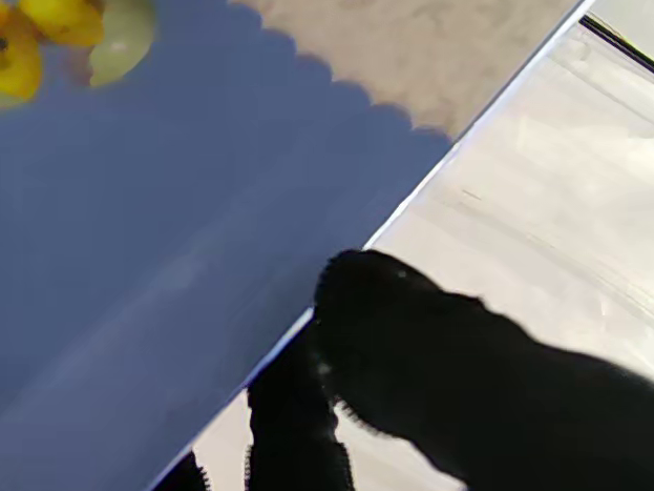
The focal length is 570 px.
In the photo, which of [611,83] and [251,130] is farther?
[611,83]

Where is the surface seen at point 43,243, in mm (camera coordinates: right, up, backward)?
(-55, 1, -104)

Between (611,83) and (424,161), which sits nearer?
(424,161)

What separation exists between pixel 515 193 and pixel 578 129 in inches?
8.97

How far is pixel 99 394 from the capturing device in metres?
0.099

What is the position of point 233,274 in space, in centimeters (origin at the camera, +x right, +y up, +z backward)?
(-1.8, -0.6, -11.1)

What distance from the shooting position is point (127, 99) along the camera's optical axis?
11.6 cm

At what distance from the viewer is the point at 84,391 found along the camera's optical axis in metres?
0.098

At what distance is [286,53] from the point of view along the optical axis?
12.8 cm

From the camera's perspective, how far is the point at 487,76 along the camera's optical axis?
13.7cm

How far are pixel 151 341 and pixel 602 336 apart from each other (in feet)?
2.383

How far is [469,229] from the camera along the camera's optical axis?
0.734 meters

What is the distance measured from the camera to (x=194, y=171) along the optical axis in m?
0.115

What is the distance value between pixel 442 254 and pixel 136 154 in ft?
1.966

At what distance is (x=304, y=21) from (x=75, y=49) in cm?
5.0

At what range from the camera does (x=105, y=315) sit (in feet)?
0.337

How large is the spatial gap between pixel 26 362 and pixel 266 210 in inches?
2.18

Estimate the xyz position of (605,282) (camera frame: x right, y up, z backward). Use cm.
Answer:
(33.5, -4.9, -79.6)

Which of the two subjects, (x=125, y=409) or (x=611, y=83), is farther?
(x=611, y=83)

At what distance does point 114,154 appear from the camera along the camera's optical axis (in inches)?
4.41

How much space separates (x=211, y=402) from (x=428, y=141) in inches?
2.80
